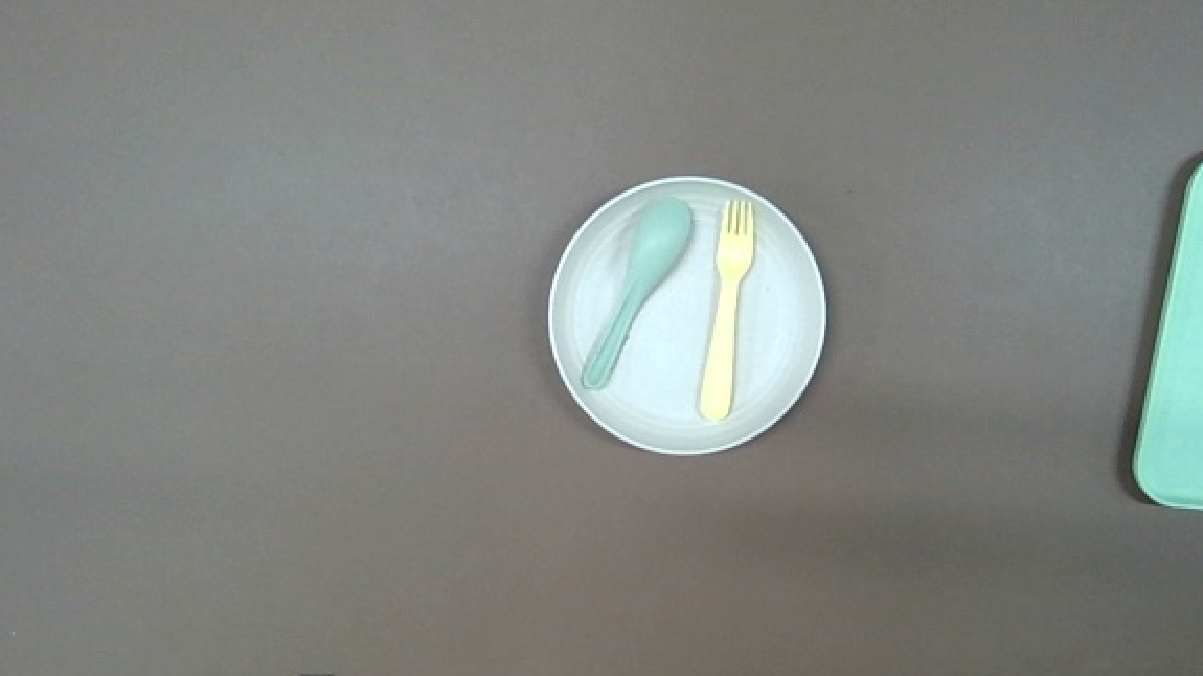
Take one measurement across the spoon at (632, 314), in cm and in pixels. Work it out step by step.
True span ≈ 14.1 cm
Edge pixels: (609, 381), (673, 197)
Span in pixels = sqrt((673 - 609)^2 + (381 - 197)^2) = 195 px
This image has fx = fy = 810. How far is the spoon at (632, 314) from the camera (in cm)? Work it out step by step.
Distance = focal length * true span / span in pixels = 810 * 14.1 / 195 = 58.6 cm
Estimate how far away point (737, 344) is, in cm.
60.3
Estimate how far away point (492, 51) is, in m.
0.579
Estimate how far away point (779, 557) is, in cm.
63.2
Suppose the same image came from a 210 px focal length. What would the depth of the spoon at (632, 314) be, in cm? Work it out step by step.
Distance = focal length * true span / span in pixels = 210 * 14.1 / 195 = 15.2 cm
